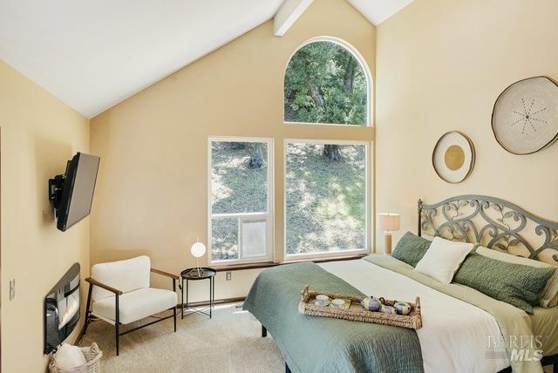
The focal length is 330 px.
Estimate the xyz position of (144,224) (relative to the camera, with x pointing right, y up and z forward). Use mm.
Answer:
(-1587, -447, 3918)

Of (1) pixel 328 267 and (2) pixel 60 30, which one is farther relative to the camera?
(1) pixel 328 267

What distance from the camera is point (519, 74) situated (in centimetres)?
294

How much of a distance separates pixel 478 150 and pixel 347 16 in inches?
105

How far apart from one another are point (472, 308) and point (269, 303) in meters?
1.58

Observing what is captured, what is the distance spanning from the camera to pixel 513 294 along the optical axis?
2.46 meters

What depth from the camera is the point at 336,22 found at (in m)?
4.65

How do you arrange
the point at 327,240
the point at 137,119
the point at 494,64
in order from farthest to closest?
1. the point at 327,240
2. the point at 137,119
3. the point at 494,64

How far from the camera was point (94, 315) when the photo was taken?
3.22m

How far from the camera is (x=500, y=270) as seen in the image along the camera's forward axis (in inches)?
104

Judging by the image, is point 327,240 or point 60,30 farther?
point 327,240

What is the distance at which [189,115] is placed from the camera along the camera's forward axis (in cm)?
405

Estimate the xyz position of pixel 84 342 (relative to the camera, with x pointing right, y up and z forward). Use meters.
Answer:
(-1.87, -1.50, 3.20)

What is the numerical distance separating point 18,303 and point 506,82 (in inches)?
159

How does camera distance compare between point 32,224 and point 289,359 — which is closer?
point 32,224

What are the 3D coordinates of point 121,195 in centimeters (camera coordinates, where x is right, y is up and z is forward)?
(-182, -11, 384)

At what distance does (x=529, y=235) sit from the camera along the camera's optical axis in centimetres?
285

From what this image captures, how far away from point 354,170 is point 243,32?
238cm

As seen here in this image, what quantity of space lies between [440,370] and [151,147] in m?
3.51

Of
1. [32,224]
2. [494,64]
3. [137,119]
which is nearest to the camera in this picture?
[32,224]

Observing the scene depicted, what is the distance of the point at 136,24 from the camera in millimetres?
2121

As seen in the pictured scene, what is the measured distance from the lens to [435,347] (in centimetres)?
210

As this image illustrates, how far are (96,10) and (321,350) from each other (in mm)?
2279
